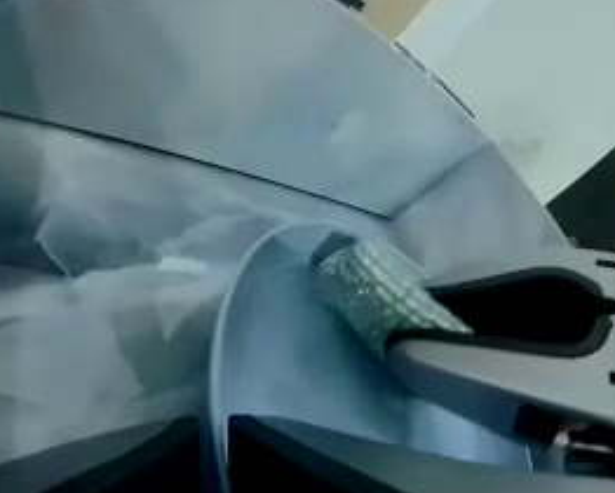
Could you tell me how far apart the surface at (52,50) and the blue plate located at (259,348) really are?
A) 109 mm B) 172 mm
B
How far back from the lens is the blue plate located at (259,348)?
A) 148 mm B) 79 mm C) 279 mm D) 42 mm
A
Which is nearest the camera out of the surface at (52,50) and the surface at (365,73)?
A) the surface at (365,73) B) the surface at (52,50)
B
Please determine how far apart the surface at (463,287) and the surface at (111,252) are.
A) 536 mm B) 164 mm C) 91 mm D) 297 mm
B
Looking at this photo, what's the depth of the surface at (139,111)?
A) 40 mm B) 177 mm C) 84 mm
B
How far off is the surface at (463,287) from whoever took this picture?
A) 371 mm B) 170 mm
B
